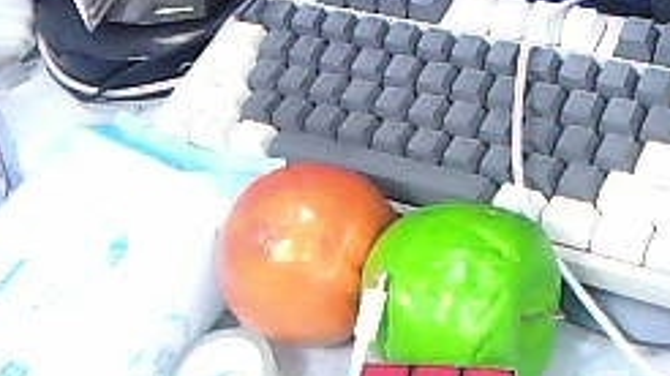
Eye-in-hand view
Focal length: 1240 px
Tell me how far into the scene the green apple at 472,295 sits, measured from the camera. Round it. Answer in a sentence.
The depth of the green apple at 472,295 is 46 cm.
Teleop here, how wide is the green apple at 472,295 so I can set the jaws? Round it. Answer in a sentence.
The real width of the green apple at 472,295 is roughly 8 cm.
